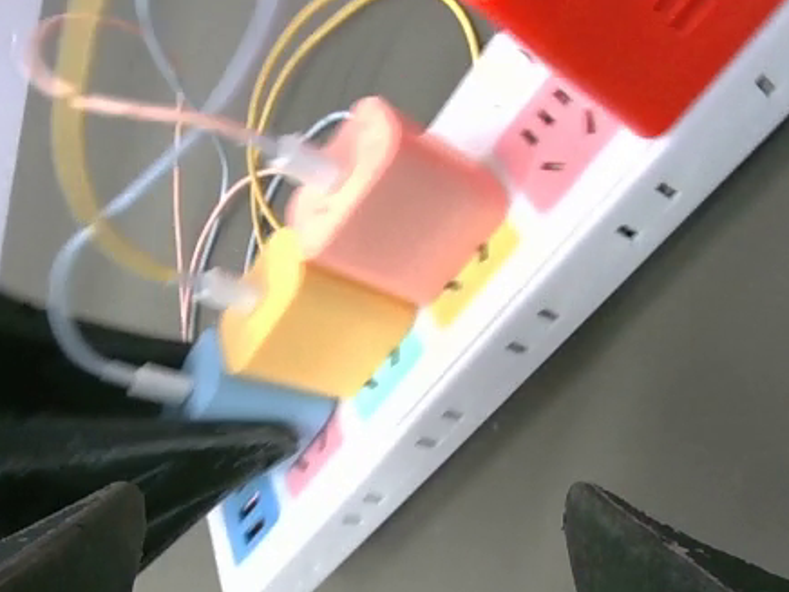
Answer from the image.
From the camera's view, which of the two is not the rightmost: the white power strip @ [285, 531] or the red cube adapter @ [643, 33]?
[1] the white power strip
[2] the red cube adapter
1
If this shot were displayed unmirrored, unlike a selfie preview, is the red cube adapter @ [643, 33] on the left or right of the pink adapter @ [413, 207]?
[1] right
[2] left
1
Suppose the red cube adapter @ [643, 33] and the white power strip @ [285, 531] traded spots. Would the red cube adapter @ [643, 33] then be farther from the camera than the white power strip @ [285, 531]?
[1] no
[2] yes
2
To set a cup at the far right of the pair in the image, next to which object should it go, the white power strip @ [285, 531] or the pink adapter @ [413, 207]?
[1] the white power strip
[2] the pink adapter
2
